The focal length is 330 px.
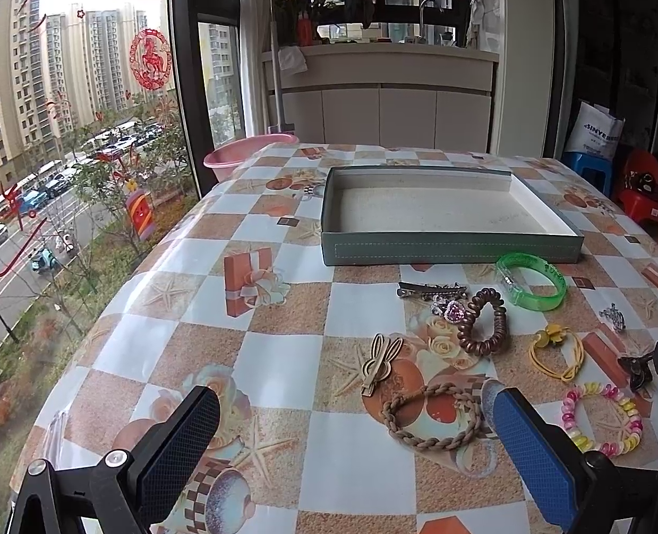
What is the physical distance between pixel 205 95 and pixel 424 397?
4.700ft

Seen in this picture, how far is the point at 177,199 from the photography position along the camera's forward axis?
1222 millimetres

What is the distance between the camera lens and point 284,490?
14.8 centimetres

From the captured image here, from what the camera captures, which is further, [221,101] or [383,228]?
[221,101]

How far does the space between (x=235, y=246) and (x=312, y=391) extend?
0.675 feet

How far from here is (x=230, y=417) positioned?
190 millimetres

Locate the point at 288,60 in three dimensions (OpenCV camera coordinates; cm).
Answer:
(-21.8, -103.0, 139.2)

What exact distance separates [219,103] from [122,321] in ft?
4.930

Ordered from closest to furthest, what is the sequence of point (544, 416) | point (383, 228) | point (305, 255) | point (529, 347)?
point (544, 416)
point (529, 347)
point (305, 255)
point (383, 228)

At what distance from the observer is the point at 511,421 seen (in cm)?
8.4

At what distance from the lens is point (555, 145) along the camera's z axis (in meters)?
1.304

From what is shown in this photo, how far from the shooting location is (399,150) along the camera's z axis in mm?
667

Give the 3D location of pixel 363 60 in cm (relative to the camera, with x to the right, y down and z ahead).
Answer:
(14.7, -102.1, 137.2)

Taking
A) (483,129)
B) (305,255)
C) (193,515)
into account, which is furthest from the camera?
(483,129)

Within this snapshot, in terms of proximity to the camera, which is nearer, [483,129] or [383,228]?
[383,228]

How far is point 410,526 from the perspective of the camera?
0.409 ft

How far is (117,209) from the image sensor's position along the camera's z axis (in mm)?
882

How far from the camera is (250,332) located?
25.3cm

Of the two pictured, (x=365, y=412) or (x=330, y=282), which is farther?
(x=330, y=282)

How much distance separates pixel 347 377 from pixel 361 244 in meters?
0.132

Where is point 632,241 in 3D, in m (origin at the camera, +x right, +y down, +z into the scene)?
(0.448, -0.052, 0.331)

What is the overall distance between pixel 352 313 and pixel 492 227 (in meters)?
0.220

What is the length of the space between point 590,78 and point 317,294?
2149 mm
